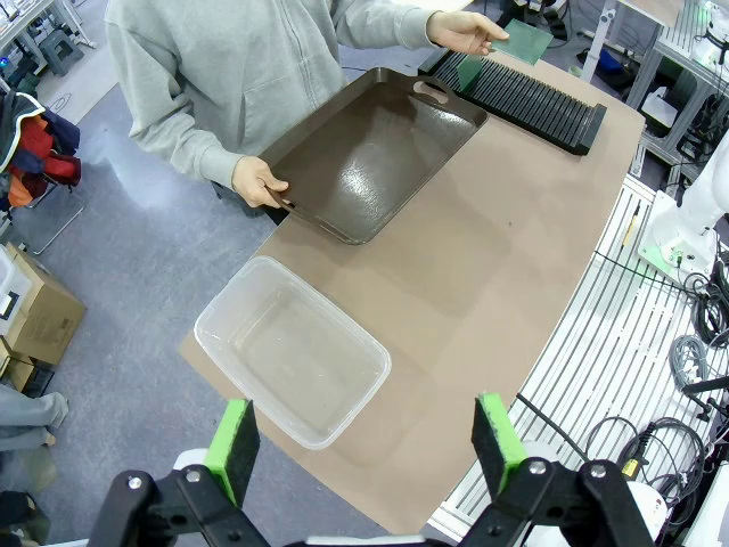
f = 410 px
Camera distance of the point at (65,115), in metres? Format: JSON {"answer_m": 2.51}
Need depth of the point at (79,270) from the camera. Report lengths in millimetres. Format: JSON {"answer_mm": 1927}
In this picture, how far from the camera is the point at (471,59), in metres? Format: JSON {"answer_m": 0.93}
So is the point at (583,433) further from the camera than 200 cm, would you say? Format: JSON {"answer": false}
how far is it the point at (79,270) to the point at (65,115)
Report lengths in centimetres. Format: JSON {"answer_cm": 162}
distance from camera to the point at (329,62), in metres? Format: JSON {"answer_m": 0.81}
